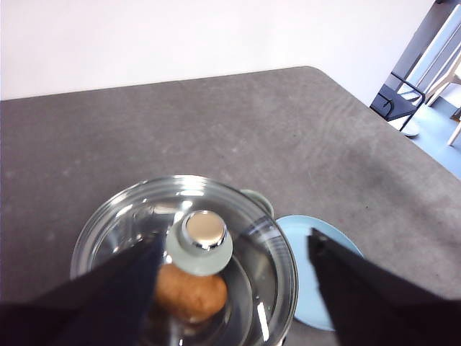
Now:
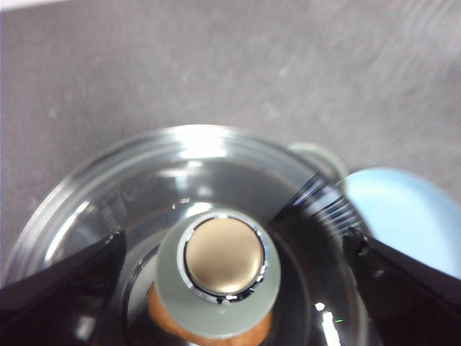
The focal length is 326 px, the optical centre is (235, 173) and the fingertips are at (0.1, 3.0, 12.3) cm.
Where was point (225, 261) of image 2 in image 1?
[206, 230]
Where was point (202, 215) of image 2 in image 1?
[192, 212]
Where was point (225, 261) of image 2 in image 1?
[206, 230]
